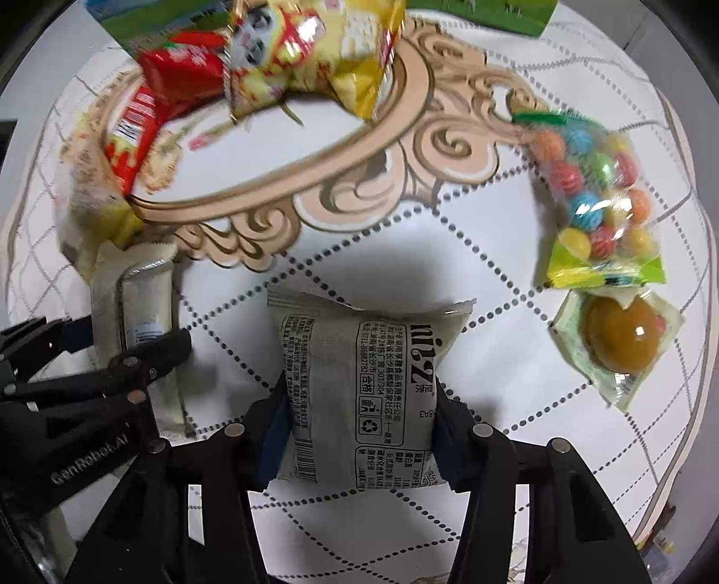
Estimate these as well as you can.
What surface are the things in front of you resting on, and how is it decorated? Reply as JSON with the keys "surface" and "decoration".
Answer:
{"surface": "white covered table", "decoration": "dotted diamond lines and tan scrollwork"}
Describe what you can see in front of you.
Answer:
Two sets of black gripper jaws reach over a white, patterned table surface, and the one in the middle is around a pale package with dark printed text. Another jaw on the left is at a narrow, pale wrapped packet. Red and yellow snack packages lie near the top, and a clear packet of colorful balls sits on the right above a wrapped round brown item.
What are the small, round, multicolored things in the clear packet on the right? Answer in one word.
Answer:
Candies
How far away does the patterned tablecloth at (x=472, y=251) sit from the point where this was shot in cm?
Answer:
Approximately 11.2 cm.
